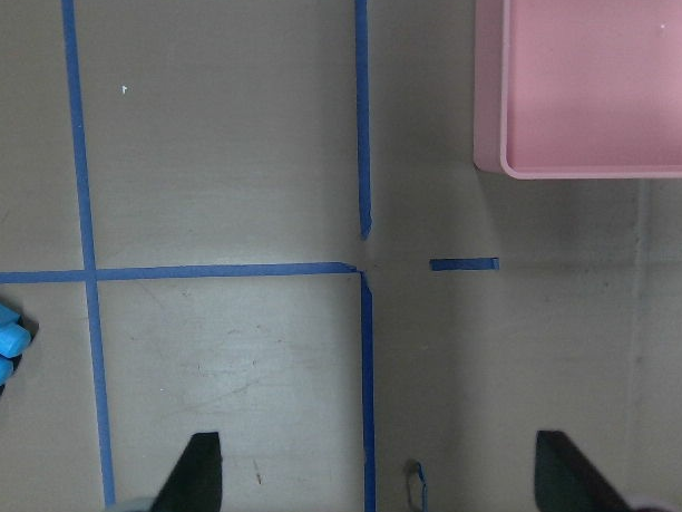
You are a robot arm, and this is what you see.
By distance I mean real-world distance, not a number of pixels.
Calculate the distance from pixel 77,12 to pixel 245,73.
My estimate is 14.6 centimetres.
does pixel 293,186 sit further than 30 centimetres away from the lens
Yes
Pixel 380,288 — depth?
That's 45.5 centimetres.
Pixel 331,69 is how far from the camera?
Close to 43.1 centimetres.
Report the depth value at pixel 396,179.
That's 44.3 centimetres.
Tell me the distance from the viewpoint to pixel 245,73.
The depth is 43.1 centimetres.
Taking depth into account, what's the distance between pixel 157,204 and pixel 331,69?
Straight line: 18.7 centimetres.
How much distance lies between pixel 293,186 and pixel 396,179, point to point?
I get 8.8 centimetres.
